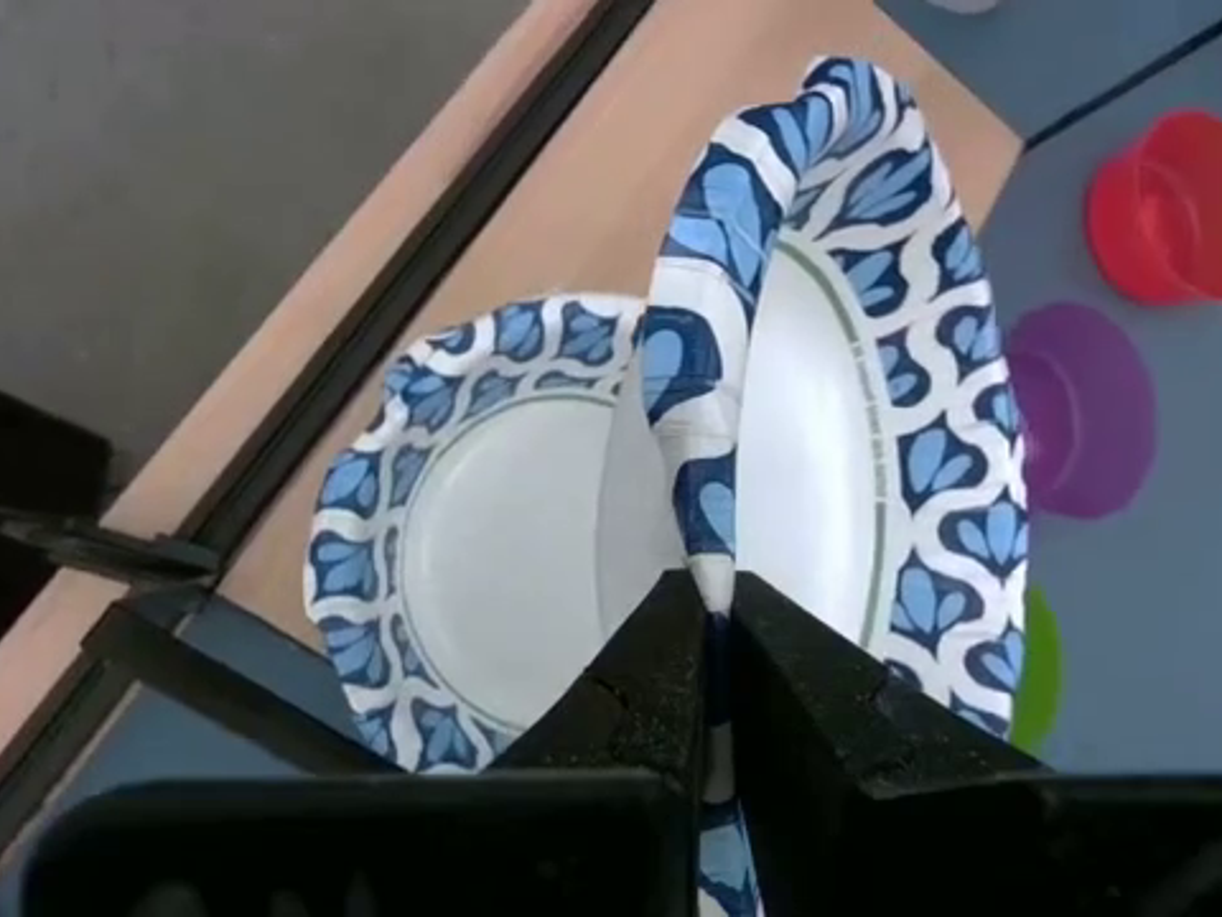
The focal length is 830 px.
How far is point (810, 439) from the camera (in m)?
0.171
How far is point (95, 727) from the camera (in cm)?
31.6
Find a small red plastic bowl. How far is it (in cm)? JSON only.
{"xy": [1179, 194], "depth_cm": 54.9}
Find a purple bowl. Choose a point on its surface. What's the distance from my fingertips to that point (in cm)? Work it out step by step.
Where the fingertips would meet: pixel (712, 611), depth ≈ 11.0 cm
Purple bowl: pixel (1083, 390), depth ≈ 49.1 cm
Forward = object depth − fingertip depth = 49.1 − 11.0 = 38.1 cm
Right of the fingertips ≈ 25.8 cm
Down from the fingertips ≈ -6.5 cm
Distance = √(forward² + right² + down²) = √(38.1² + 25.8² + (-6.5)²) = 46.5 cm
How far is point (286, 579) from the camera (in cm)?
31.3
